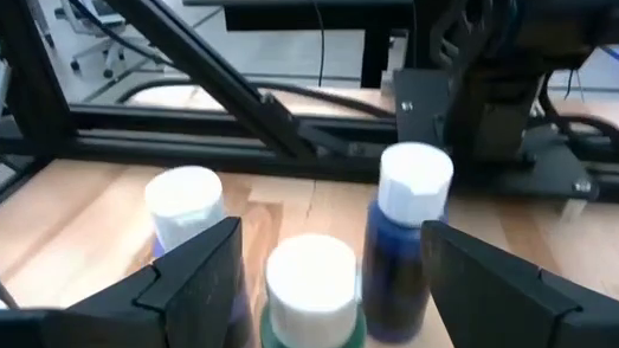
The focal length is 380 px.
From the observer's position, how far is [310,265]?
109mm

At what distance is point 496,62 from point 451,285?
0.19 m

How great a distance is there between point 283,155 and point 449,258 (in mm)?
216

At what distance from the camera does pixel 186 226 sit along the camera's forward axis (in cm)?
13.0

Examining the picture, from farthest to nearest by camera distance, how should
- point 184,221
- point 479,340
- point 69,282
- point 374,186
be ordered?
point 374,186 → point 69,282 → point 184,221 → point 479,340

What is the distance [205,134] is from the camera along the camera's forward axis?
35.0cm

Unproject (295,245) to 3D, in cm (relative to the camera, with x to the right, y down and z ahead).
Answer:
(-0.4, 2.1, 11.4)

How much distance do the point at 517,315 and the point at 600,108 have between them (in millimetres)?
425

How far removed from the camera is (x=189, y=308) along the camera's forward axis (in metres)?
0.07

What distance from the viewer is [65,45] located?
10.183 ft

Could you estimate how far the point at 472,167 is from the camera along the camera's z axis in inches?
10.74

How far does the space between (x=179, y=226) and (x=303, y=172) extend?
0.18 metres

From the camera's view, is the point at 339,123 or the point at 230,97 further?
the point at 339,123

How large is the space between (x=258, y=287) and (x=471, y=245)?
6.24 inches

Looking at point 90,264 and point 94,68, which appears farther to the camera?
point 94,68

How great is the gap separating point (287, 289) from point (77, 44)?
145.33 inches

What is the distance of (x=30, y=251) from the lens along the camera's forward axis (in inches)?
9.78

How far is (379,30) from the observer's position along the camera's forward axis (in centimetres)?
62.0

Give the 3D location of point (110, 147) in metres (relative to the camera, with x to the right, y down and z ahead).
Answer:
(-0.171, -0.023, 0.324)

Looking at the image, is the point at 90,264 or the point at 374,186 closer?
the point at 90,264

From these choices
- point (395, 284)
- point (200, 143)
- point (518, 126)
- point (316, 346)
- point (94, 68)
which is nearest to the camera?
point (316, 346)

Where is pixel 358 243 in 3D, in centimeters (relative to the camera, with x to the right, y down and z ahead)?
(3.1, 4.5, 25.1)

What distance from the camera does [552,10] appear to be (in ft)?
0.65
